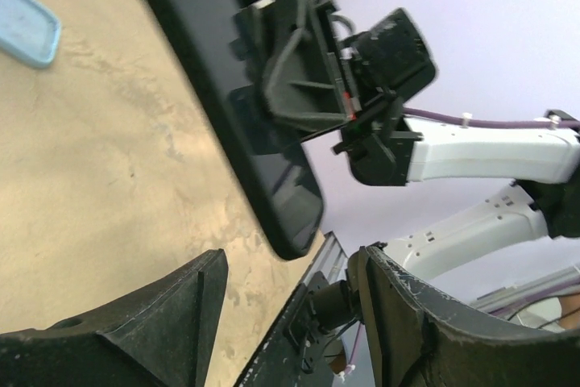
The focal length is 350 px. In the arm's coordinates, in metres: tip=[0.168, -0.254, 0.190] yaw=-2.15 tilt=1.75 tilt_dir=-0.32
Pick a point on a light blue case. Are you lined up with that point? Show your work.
Light blue case: pixel (18, 24)
Where the gripper would land if lowered vertically: (293, 255)
Error right in the picture ≈ -0.206 m
Error up in the picture ≈ 0.227 m
Picture right, in the arm's axes = (cos(yaw), sin(yaw)) = (cos(-2.15), sin(-2.15)) = (-0.547, -0.837)
Picture up, in the arm's axes = (-sin(yaw), cos(yaw)) = (0.837, -0.547)
Move = error right · picture right + error up · picture up = -0.206 · (-0.547, -0.837) + 0.227 · (0.837, -0.547) = (0.303, 0.048) m
Target = tip + move = (0.168, -0.254) + (0.303, 0.048) = (0.471, -0.206) m
Length of the move = √(0.303² + 0.048²) = 0.307 m
Lined up (within 0.02 m)? 0.307 ≥ 0.02, so no
